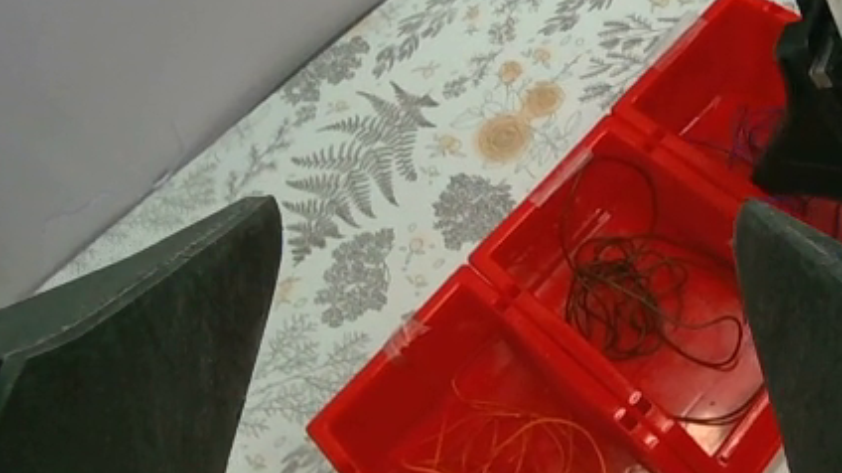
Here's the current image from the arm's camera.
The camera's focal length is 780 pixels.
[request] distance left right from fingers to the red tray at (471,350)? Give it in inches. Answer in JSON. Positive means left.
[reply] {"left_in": 1.0}
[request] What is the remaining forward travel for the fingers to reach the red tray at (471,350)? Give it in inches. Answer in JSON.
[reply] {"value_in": 4.3}
